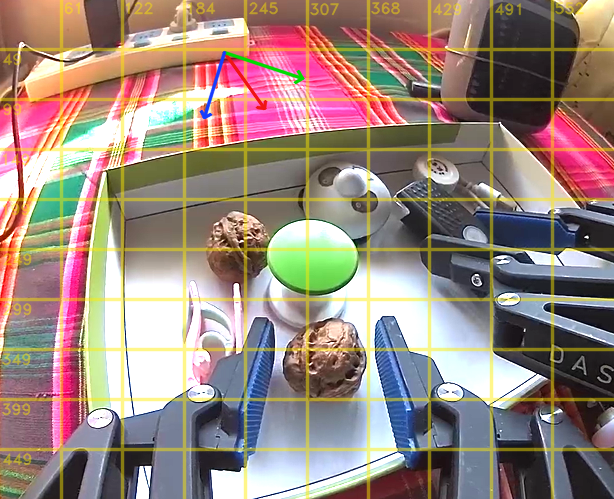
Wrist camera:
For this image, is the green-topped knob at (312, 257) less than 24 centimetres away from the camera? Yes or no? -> yes
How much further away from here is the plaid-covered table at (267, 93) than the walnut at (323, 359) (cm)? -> around 15.5 centimetres
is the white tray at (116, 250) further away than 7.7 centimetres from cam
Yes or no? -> yes
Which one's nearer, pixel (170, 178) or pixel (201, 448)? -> pixel (201, 448)
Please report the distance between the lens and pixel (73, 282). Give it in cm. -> around 14.4 centimetres
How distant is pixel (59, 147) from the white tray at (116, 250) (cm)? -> around 14.5 centimetres
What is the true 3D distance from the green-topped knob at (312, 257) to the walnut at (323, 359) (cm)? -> around 3.7 centimetres
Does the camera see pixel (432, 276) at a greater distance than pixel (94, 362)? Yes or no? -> yes
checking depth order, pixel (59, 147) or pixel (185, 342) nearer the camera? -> pixel (185, 342)
